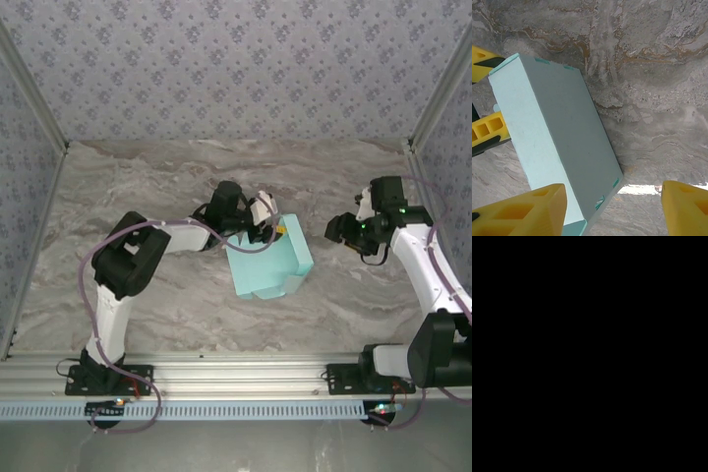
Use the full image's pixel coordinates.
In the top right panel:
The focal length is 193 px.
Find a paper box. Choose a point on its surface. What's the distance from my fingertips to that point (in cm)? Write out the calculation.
Where the fingertips would meet: at (614, 190), depth ~ 9.3 cm
Paper box: at (552, 133), depth ~ 15.8 cm
Ahead = object depth - fingertip depth = 15.8 - 9.3 = 6.5 cm
Right of the fingertips ~ -5.0 cm
Down from the fingertips ~ -2.3 cm
Total distance = sqrt(ahead**2 + right**2 + down**2) = sqrt(6.5**2 + (-5.0)**2 + (-2.3)**2) = 8.5 cm
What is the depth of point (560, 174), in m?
0.15
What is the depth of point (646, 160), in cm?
23.1
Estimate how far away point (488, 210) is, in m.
0.07
